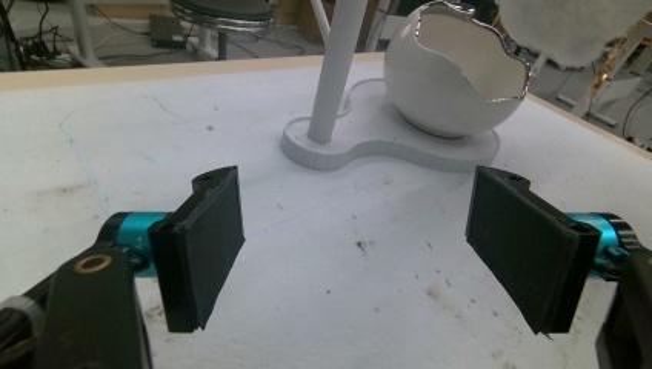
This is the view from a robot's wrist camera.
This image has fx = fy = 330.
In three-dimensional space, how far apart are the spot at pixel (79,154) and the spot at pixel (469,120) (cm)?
About 30.2 centimeters
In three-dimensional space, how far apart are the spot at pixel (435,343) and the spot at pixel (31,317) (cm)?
About 17.0 centimeters
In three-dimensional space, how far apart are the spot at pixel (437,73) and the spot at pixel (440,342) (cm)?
About 20.3 centimeters
